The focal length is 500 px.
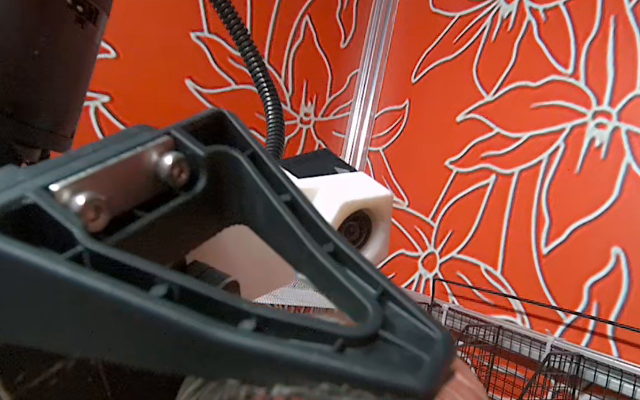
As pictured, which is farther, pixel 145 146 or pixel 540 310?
pixel 540 310

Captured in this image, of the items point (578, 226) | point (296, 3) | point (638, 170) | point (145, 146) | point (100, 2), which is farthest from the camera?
point (296, 3)

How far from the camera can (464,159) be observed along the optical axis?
76.4 cm

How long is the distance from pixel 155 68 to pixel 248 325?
0.729 meters

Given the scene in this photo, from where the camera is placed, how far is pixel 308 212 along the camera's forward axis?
12.3cm

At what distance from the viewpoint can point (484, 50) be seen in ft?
2.524

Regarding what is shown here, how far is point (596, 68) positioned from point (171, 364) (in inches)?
26.15

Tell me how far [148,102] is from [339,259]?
27.84 inches

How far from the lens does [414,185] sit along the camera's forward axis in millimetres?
840

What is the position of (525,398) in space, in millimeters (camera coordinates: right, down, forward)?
(262, 237, 605)

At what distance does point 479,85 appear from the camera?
2.505 feet

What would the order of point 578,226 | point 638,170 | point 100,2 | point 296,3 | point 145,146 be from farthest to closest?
point 296,3, point 578,226, point 638,170, point 100,2, point 145,146

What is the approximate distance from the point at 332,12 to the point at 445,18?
0.683 feet

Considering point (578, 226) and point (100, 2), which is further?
point (578, 226)

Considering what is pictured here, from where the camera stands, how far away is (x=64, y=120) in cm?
17.5

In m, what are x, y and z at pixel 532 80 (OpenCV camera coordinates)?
(0.293, -0.150, 0.688)

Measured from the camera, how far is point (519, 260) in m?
0.651

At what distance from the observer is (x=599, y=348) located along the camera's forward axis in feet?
1.800

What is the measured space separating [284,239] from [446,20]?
2.658 ft

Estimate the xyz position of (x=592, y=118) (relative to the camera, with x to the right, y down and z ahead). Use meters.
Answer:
(0.335, -0.091, 0.609)

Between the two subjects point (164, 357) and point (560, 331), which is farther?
point (560, 331)

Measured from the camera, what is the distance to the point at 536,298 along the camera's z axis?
621 mm

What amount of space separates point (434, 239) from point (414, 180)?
109 mm
